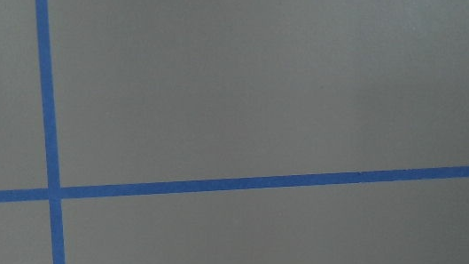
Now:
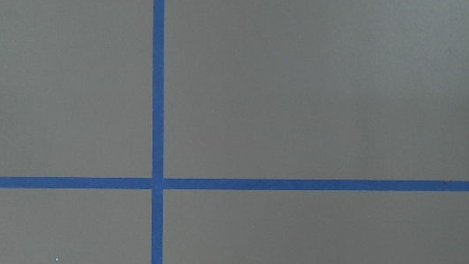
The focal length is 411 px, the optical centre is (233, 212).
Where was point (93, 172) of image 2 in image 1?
out of view
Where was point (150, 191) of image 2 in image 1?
[46, 202]
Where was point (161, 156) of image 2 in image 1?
[56, 165]
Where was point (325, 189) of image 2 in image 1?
[233, 189]
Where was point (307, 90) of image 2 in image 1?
[208, 84]
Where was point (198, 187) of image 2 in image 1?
[97, 194]
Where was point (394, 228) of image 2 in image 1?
[307, 224]
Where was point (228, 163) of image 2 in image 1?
[128, 167]
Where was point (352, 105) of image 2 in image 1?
[257, 98]
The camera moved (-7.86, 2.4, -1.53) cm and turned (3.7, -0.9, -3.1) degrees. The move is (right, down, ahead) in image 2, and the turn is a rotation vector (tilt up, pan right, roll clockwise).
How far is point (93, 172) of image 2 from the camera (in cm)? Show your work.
In image 1: out of view, so can't triangulate
Estimated depth ≈ 36.3 cm
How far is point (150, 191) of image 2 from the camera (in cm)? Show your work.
In image 1: (46, 202)
Lens distortion: small
Corrected for the turn = (46, 202) rotated by (-3.7, 0.9, 3.1) degrees = (54, 219)
Shift in x = 54 − 150 = -96 px
Pixels from centre = 54 − 233 = -179 px
Depth = (focal length × move right − pixels from centre × move ahead) / shift = (411 × (-7.86) − (-179) × (-1.53)) / (-96) = (-3230.46 − 273.87) / (-96) = -3504.33 / (-96) = 36.5 cm
